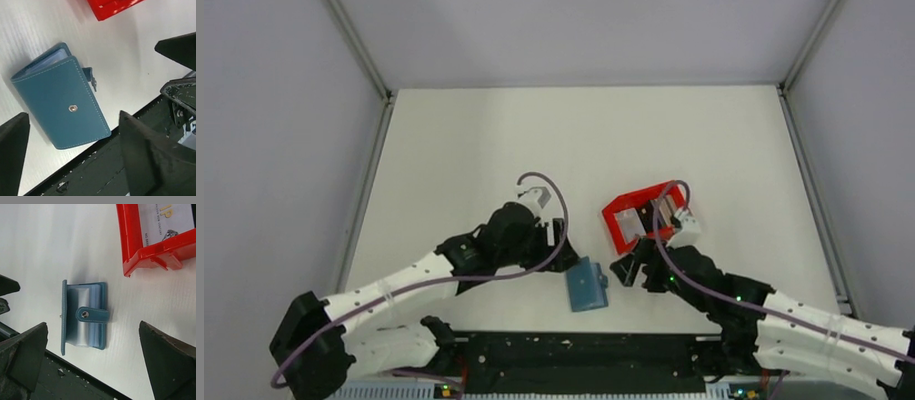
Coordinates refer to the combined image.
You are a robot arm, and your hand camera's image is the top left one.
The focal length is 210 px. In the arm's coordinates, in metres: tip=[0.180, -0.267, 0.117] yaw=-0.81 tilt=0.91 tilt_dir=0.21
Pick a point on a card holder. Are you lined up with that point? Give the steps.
Card holder: at (58, 101)
Going straight down, the gripper lands at: (30, 100)
Offset right in the picture: about 0.025 m
Offset up in the picture: about -0.002 m
Picture right, in the arm's axes = (cos(yaw), sin(yaw)) = (cos(-0.81), sin(-0.81)) = (0.689, -0.724)
Picture up, in the arm's axes = (-sin(yaw), cos(yaw)) = (0.724, 0.689)
Move = offset right * picture right + offset up * picture up = 0.025 * (0.689, -0.724) + (-0.002) * (0.724, 0.689) = (0.016, -0.019) m
New position = tip + move = (0.180, -0.267) + (0.016, -0.019) = (0.196, -0.286) m
Length of the move = sqrt(0.016^2 + (-0.019)^2) = 0.025 m
Lined up (within 0.02 m)? 0.025 >= 0.02, so no
